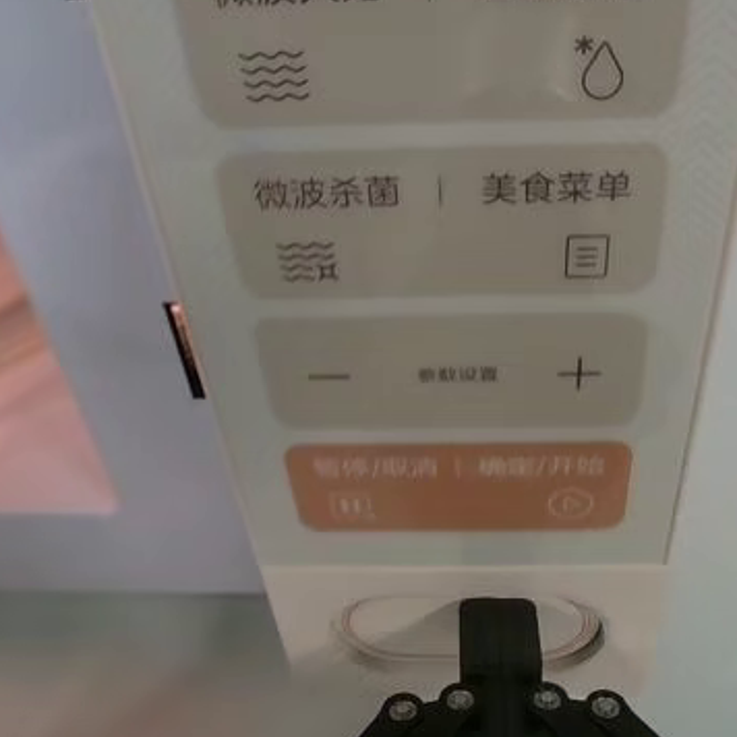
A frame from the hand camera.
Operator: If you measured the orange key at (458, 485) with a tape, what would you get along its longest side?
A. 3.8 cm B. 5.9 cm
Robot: B
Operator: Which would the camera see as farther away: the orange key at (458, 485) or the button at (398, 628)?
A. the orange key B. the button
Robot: B
